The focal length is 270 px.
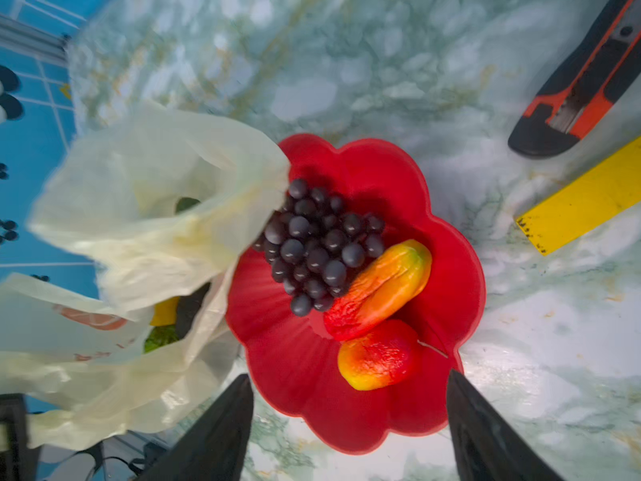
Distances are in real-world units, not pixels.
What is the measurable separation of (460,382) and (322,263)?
0.458 ft

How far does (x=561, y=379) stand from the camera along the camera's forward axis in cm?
18.2

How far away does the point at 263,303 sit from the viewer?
0.317 meters

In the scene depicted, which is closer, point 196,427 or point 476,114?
point 196,427

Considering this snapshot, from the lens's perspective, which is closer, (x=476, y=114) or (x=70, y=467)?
(x=476, y=114)

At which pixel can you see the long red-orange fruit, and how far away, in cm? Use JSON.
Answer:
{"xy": [379, 287], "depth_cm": 20.9}

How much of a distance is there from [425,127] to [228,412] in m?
0.224

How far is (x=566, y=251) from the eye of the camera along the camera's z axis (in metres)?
0.172

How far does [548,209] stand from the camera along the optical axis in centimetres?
16.5

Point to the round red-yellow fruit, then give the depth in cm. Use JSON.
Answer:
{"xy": [377, 360], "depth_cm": 21.1}

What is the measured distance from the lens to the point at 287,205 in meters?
0.238

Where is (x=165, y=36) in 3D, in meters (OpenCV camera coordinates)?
(-0.216, -0.270, 0.397)

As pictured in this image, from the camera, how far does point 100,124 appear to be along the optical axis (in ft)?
1.717

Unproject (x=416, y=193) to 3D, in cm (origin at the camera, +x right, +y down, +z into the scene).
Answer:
(6.9, -3.2, 18.4)

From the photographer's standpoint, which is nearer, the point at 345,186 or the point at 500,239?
the point at 500,239

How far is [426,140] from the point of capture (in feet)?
0.712

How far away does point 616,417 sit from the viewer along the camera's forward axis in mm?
167

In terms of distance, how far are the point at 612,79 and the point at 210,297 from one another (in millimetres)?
308

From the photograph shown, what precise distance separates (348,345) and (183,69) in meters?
0.399
